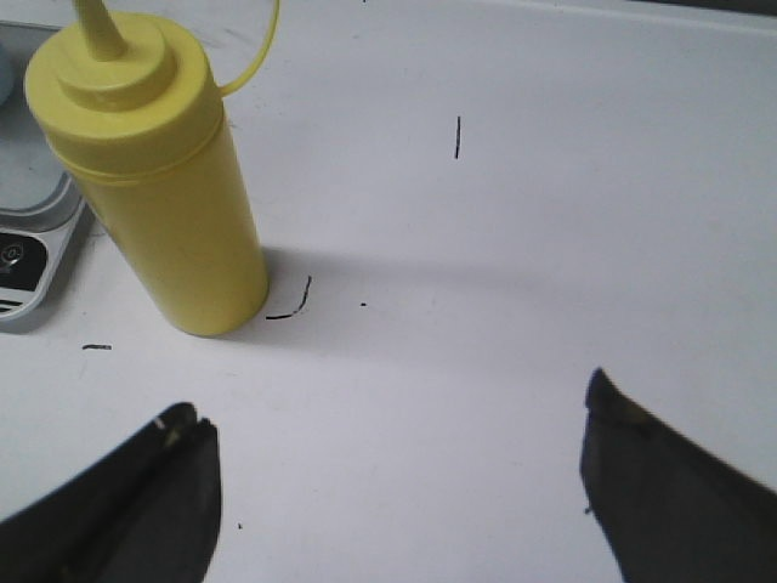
Operator: Which half of the frame is the worse place to drop a tool that must not touch the part of the scale @ (x=41, y=203), right or left?
Robot: left
Operator: To get the scale @ (x=41, y=203) out of the picture by the longest sideways route, do I slide it right or left?
Robot: right
